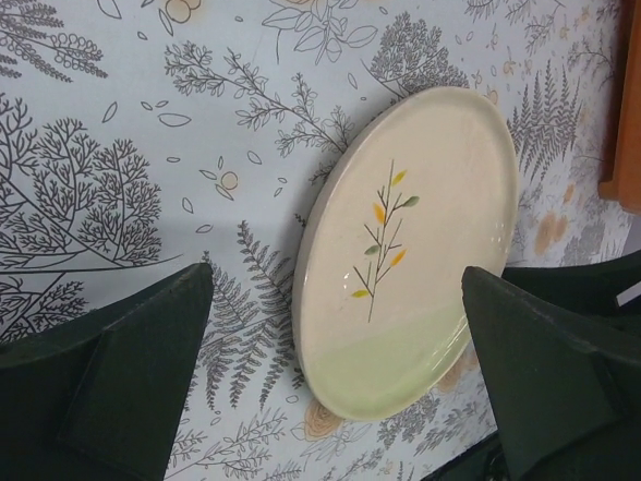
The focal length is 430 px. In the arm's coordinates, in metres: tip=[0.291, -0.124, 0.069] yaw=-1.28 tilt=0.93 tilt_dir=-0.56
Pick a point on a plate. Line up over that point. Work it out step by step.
Plate: pixel (415, 205)
Going straight down, the gripper lands at: (251, 237)
Offset right in the picture ~ 0.104 m
Offset up in the picture ~ -0.004 m
Picture right, in the arm's axes = (cos(yaw), sin(yaw)) = (cos(-1.28), sin(-1.28)) = (0.287, -0.958)
Picture up, in the arm's axes = (-sin(yaw), cos(yaw)) = (0.958, 0.287)
Move = offset right * picture right + offset up * picture up = 0.104 * (0.287, -0.958) + (-0.004) * (0.958, 0.287) = (0.026, -0.101) m
Goal = tip + move = (0.291, -0.124) + (0.026, -0.101) = (0.317, -0.225) m
Distance to move = sqrt(0.026**2 + (-0.101)**2) = 0.104 m
Lined up before the move (within 0.02 m)? 0.104 >= 0.02, so no
